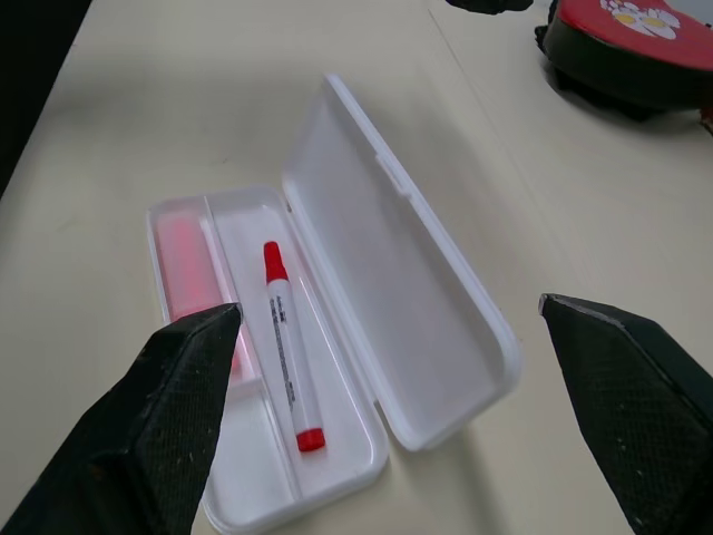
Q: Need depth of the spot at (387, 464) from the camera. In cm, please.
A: 21.7 centimetres
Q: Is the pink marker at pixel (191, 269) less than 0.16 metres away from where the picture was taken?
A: no
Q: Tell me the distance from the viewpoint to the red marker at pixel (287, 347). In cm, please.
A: 23.7 centimetres
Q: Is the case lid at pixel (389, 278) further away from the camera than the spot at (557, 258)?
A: no
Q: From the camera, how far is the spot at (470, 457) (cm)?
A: 22.7 centimetres
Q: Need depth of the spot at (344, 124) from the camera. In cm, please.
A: 24.1 centimetres
